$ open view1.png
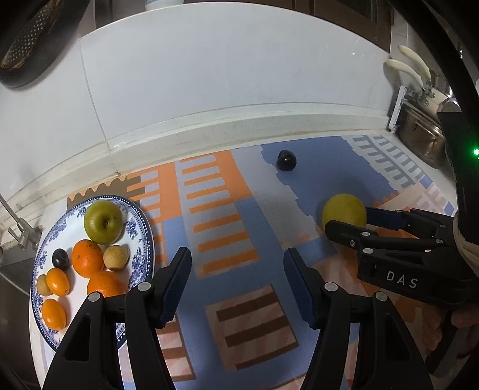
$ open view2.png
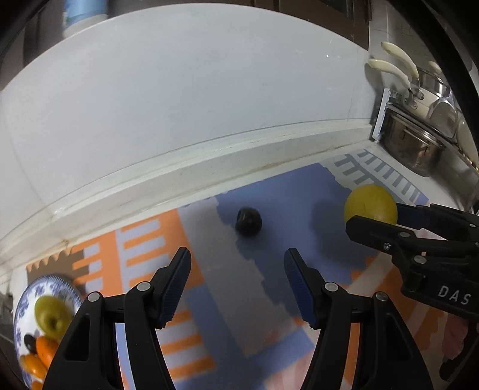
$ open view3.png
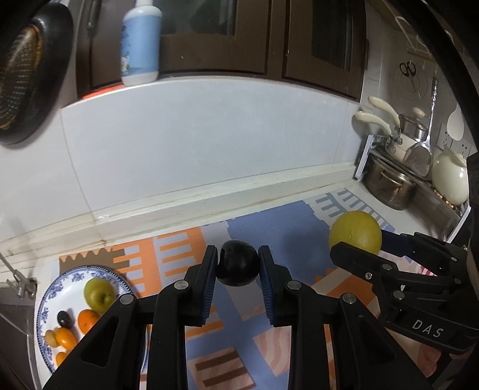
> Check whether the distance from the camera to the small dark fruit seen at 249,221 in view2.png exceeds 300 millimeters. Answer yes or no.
no
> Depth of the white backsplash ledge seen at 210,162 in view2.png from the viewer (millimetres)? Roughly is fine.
236 millimeters
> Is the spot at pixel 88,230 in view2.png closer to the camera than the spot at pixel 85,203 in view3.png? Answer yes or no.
yes
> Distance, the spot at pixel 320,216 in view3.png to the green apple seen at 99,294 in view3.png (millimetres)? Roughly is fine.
422 millimeters
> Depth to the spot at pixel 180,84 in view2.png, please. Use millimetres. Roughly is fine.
167 millimeters
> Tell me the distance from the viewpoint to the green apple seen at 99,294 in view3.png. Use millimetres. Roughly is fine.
163 millimeters
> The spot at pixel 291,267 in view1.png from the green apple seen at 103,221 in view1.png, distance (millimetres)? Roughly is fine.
179 millimeters
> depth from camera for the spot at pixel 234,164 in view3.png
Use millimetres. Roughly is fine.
335 millimeters
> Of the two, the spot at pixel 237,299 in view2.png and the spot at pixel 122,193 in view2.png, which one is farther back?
the spot at pixel 122,193 in view2.png
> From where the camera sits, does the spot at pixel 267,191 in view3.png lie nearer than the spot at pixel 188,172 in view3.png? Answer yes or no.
no
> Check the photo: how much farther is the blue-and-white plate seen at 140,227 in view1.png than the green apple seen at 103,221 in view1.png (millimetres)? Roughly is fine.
24 millimeters
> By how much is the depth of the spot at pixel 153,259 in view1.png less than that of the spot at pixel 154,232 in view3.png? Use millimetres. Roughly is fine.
152 millimeters
